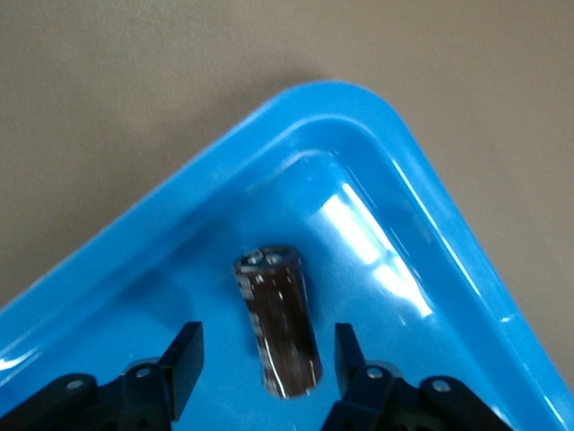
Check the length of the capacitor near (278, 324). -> 0.067 m.
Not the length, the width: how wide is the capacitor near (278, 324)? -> 0.024 m.
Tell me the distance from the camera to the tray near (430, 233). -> 0.139 m.
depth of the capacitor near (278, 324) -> 0.142 m.
